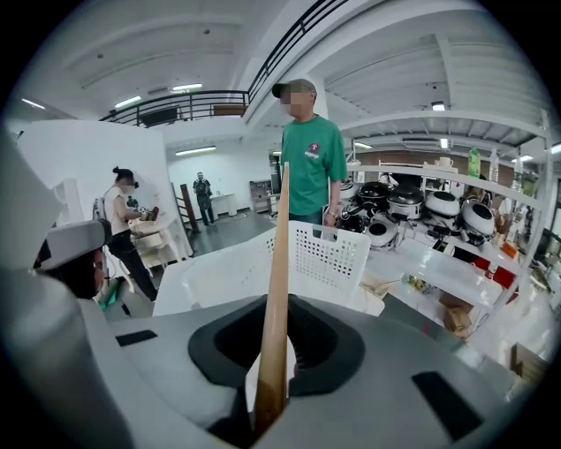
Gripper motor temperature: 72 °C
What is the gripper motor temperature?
72 °C
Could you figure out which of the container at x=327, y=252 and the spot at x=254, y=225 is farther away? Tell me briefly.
Probably the spot at x=254, y=225.
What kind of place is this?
A large indoor room like a workshop or warehouse
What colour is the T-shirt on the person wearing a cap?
Green
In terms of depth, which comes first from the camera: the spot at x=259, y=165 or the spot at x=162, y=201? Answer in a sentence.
The spot at x=162, y=201 sits closer.
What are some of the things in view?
People, a white basket, a wooden stick, shelves, rice cookers
